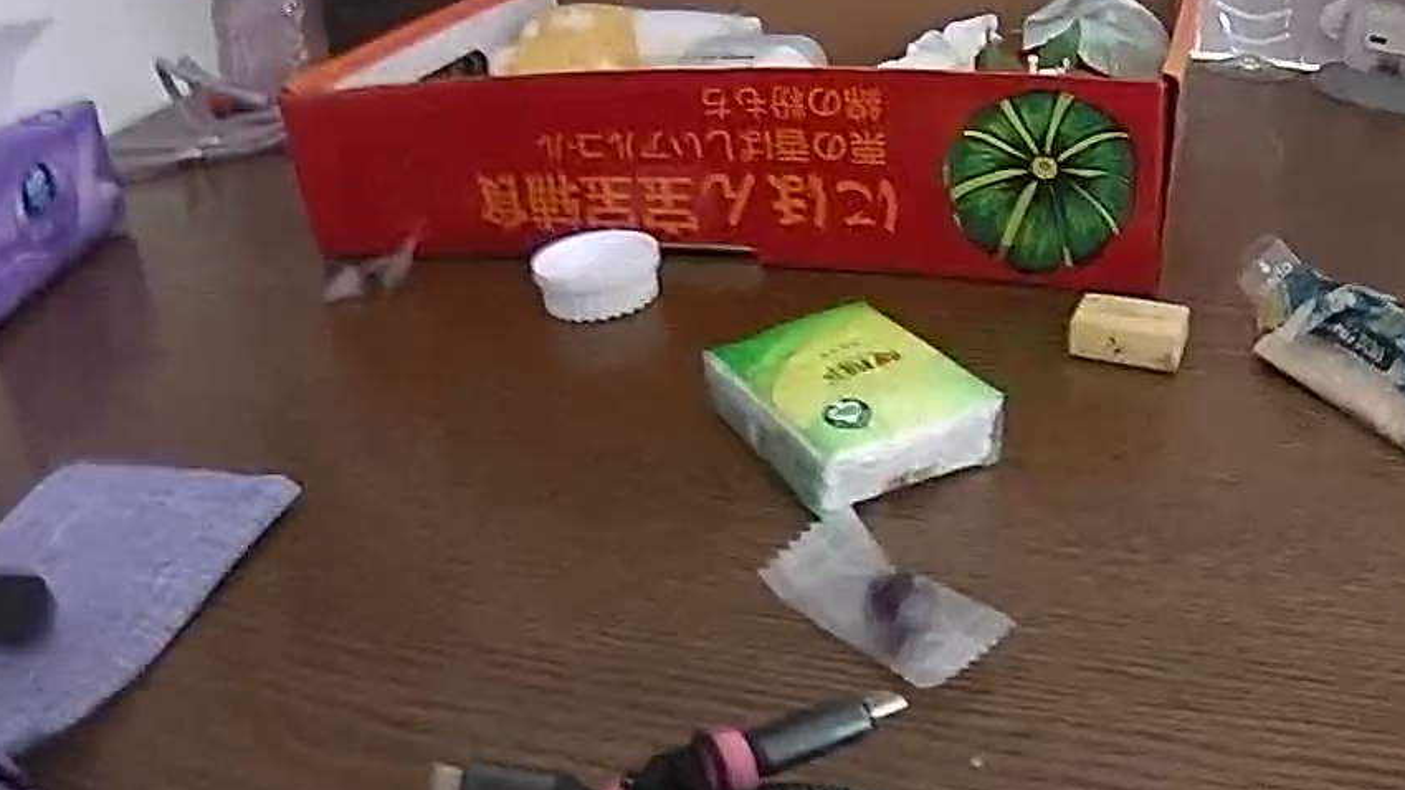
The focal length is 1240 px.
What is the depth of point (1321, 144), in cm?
49.5
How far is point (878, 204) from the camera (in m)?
0.38
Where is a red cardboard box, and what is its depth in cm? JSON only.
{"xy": [795, 166], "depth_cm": 37.9}
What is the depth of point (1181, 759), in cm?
21.6
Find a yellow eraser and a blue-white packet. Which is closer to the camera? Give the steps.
Yellow eraser: pixel (1118, 331), depth ≈ 33.1 cm
Blue-white packet: pixel (1392, 367), depth ≈ 29.9 cm
Compare the depths: 29.9 < 33.1
Closer: blue-white packet
